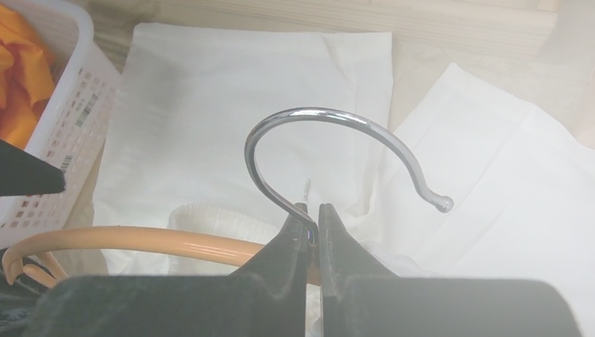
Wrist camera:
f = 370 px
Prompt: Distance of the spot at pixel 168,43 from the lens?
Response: 45.0 cm

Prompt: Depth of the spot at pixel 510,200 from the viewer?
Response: 30.7 cm

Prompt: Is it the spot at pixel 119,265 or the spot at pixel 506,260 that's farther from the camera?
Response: the spot at pixel 119,265

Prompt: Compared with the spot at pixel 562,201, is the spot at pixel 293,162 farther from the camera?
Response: yes

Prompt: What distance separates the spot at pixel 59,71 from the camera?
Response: 46.2 cm

